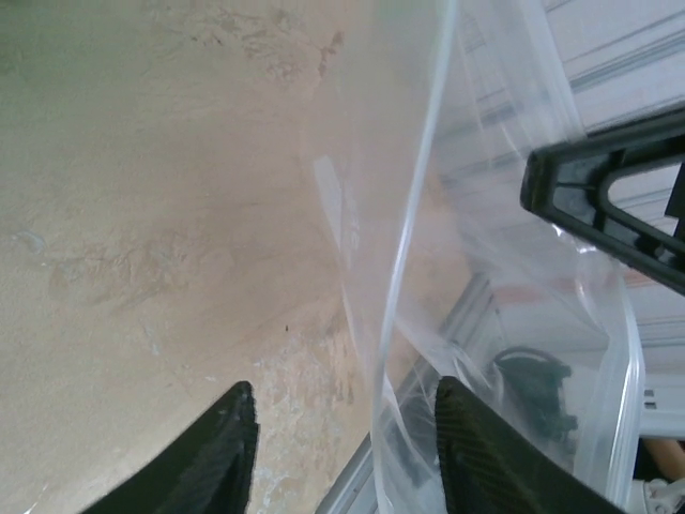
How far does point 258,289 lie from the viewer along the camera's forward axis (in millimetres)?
324

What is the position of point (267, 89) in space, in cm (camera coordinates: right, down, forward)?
(-6.5, -15.0, 37.8)

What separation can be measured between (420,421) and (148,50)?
41.9cm

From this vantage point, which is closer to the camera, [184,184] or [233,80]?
[184,184]

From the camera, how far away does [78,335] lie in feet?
0.72

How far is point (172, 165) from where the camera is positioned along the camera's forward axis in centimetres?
28.6

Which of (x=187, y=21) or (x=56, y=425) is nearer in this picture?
(x=56, y=425)

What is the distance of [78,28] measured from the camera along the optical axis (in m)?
0.25

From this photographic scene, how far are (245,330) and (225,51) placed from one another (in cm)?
23.0

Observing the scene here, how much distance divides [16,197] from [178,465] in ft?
0.69

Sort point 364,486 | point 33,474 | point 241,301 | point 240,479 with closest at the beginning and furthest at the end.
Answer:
point 240,479 < point 33,474 < point 241,301 < point 364,486

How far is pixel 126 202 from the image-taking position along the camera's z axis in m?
0.26

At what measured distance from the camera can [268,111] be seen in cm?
37.3

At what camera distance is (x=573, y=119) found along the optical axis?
1.960 feet

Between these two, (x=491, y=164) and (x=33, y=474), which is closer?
(x=33, y=474)

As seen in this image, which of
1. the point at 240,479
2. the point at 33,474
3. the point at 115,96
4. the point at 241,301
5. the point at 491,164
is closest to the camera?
the point at 240,479

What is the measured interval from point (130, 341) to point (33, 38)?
179mm

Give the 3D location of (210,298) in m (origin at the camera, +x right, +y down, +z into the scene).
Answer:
(-0.088, 0.030, 0.288)

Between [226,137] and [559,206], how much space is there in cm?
28.2

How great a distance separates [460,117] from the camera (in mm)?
649

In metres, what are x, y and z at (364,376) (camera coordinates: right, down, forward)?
(0.026, 0.118, 0.405)

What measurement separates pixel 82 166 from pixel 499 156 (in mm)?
581

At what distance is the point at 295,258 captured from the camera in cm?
36.4
